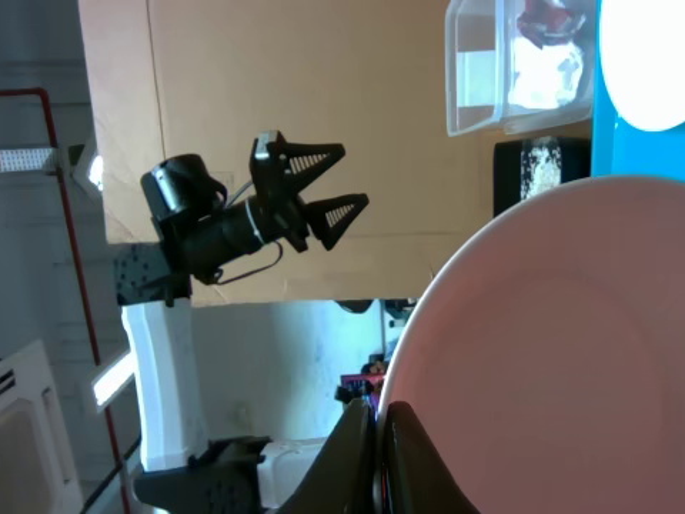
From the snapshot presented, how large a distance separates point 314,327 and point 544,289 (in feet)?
12.916

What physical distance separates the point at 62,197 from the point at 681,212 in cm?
409.0

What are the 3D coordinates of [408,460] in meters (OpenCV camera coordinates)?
(0.010, 0.030, 0.067)

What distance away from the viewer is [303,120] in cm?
101.7

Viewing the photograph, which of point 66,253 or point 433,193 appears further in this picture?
point 66,253

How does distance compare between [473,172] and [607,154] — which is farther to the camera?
[473,172]

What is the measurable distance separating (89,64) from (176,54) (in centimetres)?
18.8

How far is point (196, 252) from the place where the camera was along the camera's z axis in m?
0.518

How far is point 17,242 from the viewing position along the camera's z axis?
3.292 m

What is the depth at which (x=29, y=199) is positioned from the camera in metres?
3.384

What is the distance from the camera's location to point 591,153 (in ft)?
1.367

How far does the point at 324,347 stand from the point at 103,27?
10.800 ft

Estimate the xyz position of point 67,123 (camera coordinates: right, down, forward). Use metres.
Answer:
(-1.900, -0.929, 3.354)

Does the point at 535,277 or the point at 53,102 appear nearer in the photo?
the point at 535,277

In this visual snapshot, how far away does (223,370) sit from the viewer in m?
4.074

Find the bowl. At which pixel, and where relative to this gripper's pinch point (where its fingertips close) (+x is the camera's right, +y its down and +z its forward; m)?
[640,356], offset (0.077, -0.006, 0.030)

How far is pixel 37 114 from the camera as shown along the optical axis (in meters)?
3.294

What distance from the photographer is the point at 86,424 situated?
3690 millimetres
